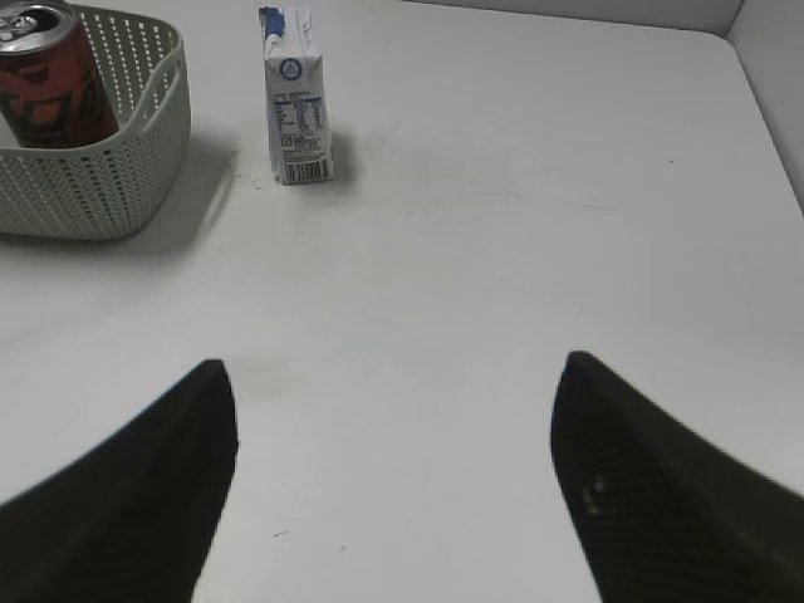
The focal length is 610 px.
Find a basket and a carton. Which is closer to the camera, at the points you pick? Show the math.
Basket: pixel (102, 151), depth: about 35.3 cm
Carton: pixel (297, 94), depth: about 40.4 cm
Compare the depths: 35.3 < 40.4
Closer to the camera: basket
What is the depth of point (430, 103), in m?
0.534
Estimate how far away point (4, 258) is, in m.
0.412
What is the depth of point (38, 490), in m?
0.077
